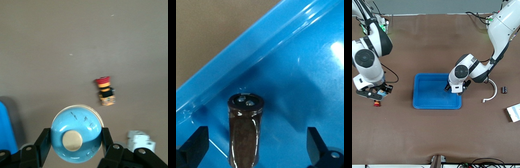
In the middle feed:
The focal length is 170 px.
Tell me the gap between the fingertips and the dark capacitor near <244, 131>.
Around 4.0 centimetres to the dark capacitor near <244, 131>.
